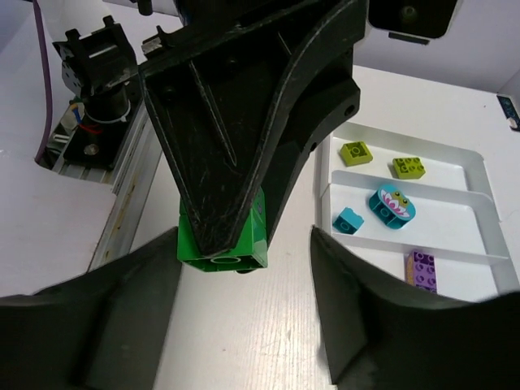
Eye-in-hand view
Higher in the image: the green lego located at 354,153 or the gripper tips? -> The green lego located at 354,153
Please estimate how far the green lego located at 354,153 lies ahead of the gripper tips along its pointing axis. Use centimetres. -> 30.3 centimetres
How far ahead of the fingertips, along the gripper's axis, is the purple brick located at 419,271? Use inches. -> 4.4 inches
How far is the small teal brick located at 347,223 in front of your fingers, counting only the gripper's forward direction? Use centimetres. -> 16.9 centimetres
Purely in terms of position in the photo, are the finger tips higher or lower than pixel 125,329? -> Higher
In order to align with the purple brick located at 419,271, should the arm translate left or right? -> Right
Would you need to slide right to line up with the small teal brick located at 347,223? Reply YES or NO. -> YES
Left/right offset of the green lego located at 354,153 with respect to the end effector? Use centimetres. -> Right: 15.7 centimetres
